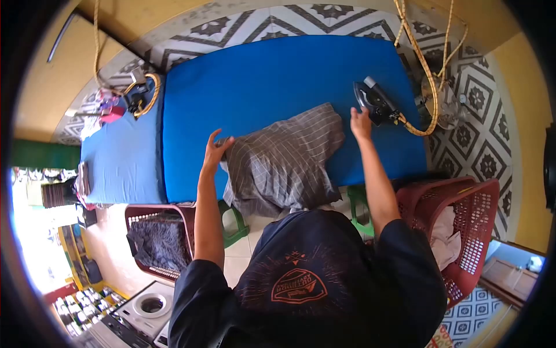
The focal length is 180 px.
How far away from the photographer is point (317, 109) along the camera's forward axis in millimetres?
618

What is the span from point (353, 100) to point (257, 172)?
20.85 inches

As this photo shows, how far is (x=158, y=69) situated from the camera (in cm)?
64.0

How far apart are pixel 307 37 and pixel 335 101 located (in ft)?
1.14

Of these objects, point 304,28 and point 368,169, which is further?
point 304,28

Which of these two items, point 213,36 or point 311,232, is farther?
point 213,36

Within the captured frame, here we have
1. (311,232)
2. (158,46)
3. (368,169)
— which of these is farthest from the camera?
(158,46)

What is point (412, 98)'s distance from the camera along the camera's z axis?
62.2 centimetres

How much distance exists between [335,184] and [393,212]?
30.6cm

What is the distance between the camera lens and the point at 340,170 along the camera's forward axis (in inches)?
25.36

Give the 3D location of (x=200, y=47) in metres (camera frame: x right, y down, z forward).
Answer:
(-0.390, -0.555, 0.611)

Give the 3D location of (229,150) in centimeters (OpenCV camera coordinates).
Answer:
(-18.1, -5.6, 55.5)

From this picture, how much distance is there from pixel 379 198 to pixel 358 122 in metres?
0.25

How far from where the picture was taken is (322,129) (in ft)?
1.94

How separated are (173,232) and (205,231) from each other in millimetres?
437

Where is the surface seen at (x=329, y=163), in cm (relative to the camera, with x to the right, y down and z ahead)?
(15.6, -1.9, 63.2)

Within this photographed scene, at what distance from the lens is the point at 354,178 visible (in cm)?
66.2

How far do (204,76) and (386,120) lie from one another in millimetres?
842

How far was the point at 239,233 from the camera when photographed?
1149mm

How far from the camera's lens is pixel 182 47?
57.1 cm

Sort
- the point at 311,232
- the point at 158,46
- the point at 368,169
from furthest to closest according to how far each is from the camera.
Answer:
the point at 158,46
the point at 368,169
the point at 311,232

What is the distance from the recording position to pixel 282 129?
2.038 feet

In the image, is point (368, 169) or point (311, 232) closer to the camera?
point (311, 232)
